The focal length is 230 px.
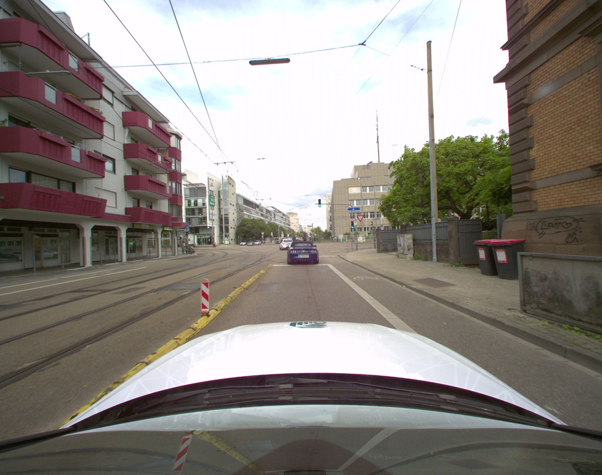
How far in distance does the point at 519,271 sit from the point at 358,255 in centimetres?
1344

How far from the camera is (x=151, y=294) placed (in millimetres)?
6706

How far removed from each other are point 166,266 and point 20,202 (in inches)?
283

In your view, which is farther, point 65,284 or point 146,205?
point 146,205

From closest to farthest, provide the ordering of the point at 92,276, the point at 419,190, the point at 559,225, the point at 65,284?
the point at 559,225, the point at 65,284, the point at 92,276, the point at 419,190

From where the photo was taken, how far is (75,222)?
15123mm

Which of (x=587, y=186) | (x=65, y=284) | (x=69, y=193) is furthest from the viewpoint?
(x=69, y=193)

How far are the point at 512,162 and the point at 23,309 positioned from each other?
1373 centimetres

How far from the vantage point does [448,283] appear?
635 centimetres

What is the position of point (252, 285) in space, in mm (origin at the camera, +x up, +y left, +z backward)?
(-1622, 1757, -7478)

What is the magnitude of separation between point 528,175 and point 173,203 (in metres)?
29.6

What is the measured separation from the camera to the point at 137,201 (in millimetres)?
21161

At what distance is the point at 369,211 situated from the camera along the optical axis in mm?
79843

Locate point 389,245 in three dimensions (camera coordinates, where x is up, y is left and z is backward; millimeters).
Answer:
(-721, -6739, -17941)

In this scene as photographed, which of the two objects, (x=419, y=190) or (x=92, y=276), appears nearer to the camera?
(x=92, y=276)

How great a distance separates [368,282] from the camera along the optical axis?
25.1 ft

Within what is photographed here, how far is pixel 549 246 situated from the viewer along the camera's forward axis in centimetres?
570

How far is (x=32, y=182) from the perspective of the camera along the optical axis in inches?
503

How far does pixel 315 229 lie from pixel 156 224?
171 ft

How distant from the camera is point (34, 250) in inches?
632

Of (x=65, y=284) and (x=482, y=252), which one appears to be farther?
(x=65, y=284)

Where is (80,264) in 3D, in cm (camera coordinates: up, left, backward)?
(-235, 1900, -1900)

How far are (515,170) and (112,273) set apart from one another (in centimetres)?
1851
